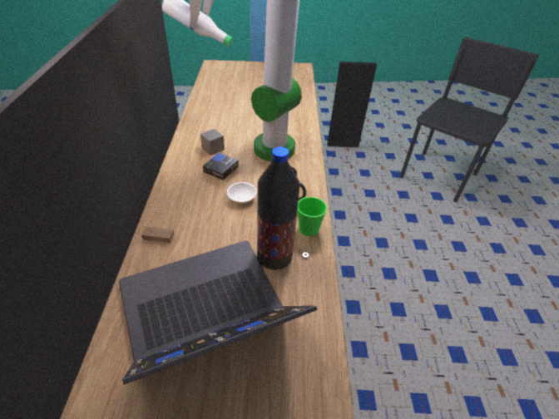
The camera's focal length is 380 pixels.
1. What's the depth to the bowl at [241, 192]?
1) 561 millimeters 2) 1105 millimeters
2) 1105 millimeters
2. Report the depth value at the bottle at [202, 23].
1) 1158 millimeters 2) 2485 millimeters
1) 1158 millimeters
3. Guess how far the block at [157, 234] is from the lens.
1) 676 millimeters 2) 950 millimeters
2) 950 millimeters
4. Give me the range from the camera to the laptop at [199, 308].
1) 2603 millimeters 2) 1451 millimeters 3) 809 millimeters
3) 809 millimeters
5. Can you tell how far the spot at pixel [156, 330] is from the camera?
1) 7791 millimeters 2) 1659 millimeters 3) 3595 millimeters 4) 766 millimeters
4) 766 millimeters
